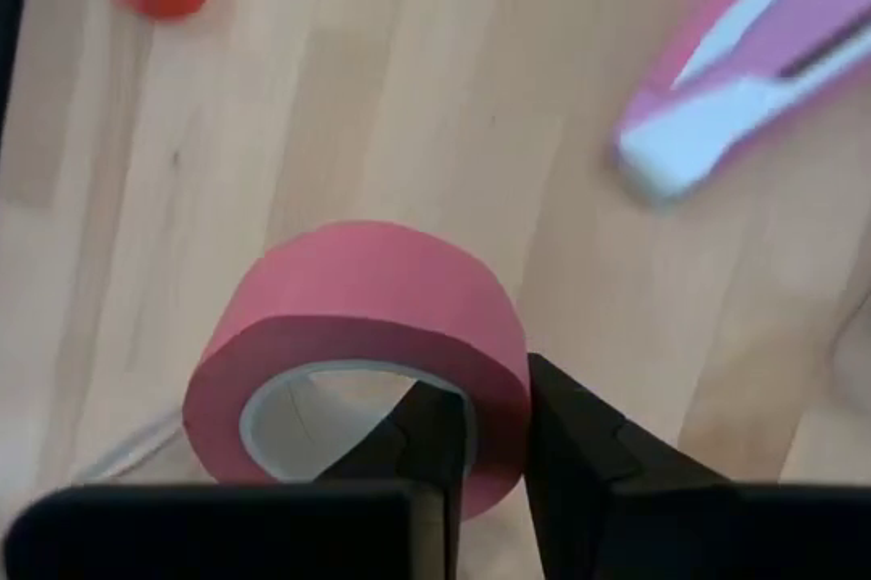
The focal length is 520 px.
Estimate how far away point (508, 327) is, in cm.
9.1
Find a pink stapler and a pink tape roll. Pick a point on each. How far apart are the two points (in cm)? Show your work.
Pink stapler: at (758, 53), depth ≈ 20.8 cm
Pink tape roll: at (365, 292), depth ≈ 7.9 cm
Difference across the image ≈ 16.8 cm
Depth difference = 20.8 - 7.9 = 12.9 cm
Distance = √(difference across the image² + depth difference²) = √(16.8² + 12.9²) = 21.2 cm
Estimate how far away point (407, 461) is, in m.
0.062
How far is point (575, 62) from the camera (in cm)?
25.2
